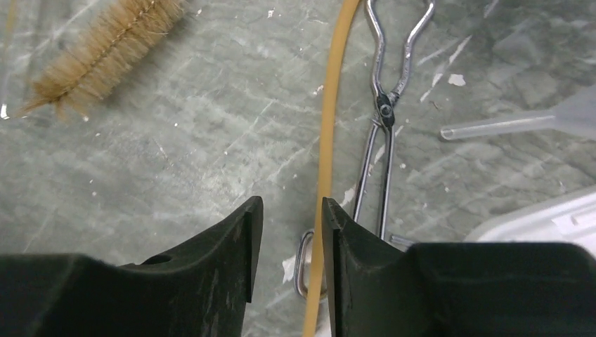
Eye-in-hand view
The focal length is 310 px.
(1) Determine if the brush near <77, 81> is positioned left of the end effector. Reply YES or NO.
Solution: YES
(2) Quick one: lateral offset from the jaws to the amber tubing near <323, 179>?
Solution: right 0.7 inches
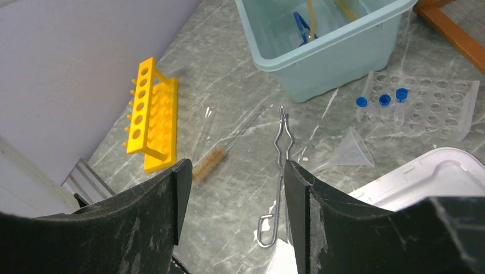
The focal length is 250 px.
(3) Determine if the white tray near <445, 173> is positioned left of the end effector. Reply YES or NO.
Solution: NO
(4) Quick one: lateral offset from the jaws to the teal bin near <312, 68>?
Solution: right 3.8 inches
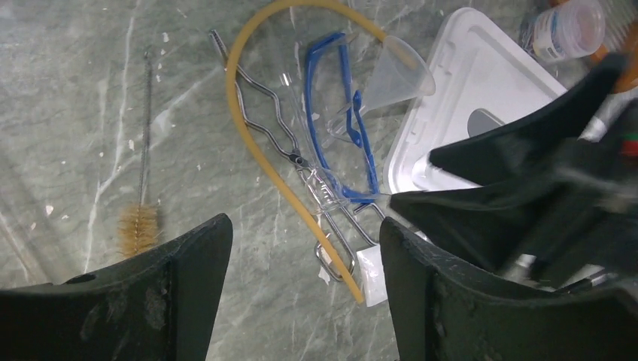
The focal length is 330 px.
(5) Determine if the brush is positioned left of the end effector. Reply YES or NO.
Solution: YES
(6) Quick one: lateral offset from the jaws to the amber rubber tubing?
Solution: right 2.1 inches
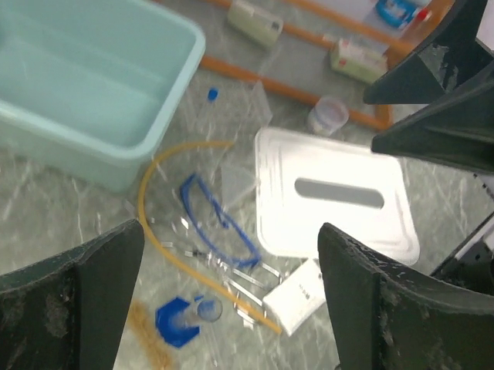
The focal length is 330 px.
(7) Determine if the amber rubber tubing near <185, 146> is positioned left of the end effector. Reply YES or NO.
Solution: YES
